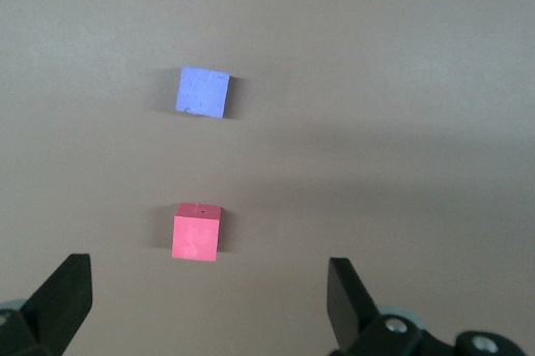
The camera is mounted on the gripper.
**Question:** Do your fingertips sit left of the pinkish-red cube at pixel (196, 219)? Reply YES or NO.
**Answer:** NO

**Question:** The location of the purple-blue cube at pixel (203, 87): how do I move the pinkish-red cube at pixel (196, 219) there, using the camera's left/right, up/down and forward/back? Use mm.
**Answer:** 11 mm to the right, 174 mm up, 18 mm back

